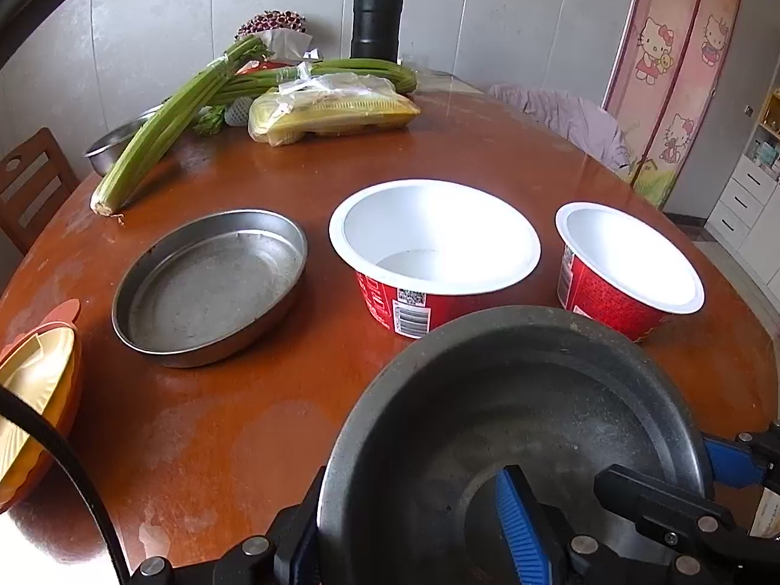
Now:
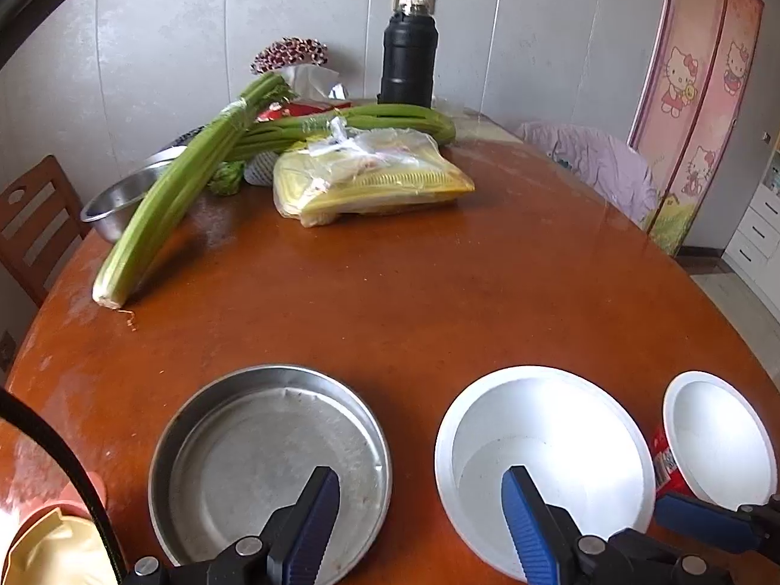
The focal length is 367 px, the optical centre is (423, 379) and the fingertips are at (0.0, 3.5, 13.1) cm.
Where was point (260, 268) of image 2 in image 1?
[232, 176]
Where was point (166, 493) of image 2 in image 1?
[127, 309]
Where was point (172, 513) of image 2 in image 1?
[129, 321]
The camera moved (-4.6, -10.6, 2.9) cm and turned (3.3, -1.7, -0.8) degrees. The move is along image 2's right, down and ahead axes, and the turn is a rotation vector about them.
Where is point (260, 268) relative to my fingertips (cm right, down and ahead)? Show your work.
Same point in image 1: (232, 176)
Lens distortion: too large to triangulate
Depth ≈ 30.4 cm
Right of the camera ≈ -15.1 cm
Down from the camera ≈ -10.3 cm
Offset = (right, down, depth) - fingertips = (-15.1, -10.3, 30.4) - (0.0, 3.5, 13.1) = (-15.1, -13.8, 17.3) cm
Between the fingers? no
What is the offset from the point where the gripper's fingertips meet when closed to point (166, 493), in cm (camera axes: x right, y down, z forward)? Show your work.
Same point in image 1: (127, 309)
Lens distortion: too large to triangulate
Depth ≈ 16.3 cm
Right of the camera ≈ -14.5 cm
Down from the camera ≈ 6.4 cm
Offset = (right, down, depth) - fingertips = (-14.5, 6.4, 16.3) - (0.0, 3.5, 13.1) = (-14.5, 2.9, 3.2) cm
Between the fingers? no
